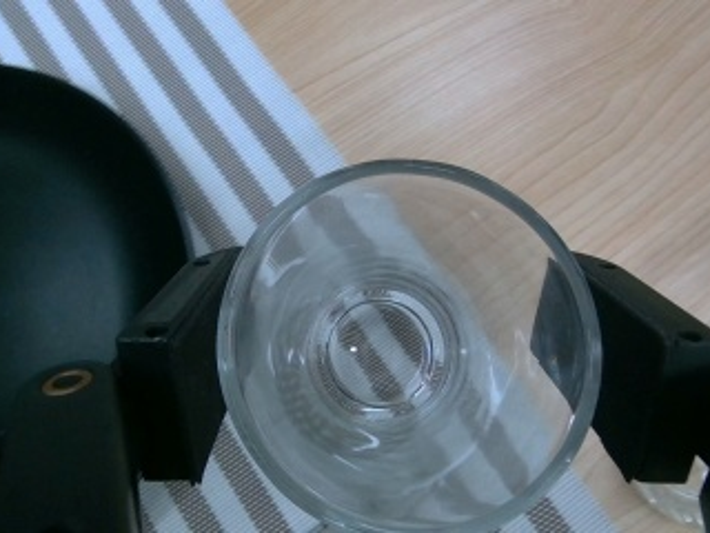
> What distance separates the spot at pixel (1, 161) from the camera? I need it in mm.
212 millimeters
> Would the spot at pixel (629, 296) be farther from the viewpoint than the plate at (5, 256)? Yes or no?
no
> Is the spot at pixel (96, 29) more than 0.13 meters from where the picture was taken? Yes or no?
yes
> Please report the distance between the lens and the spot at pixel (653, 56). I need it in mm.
224 millimeters
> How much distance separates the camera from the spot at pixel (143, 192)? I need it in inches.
7.8 inches
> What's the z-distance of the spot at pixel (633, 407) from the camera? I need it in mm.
77 millimeters
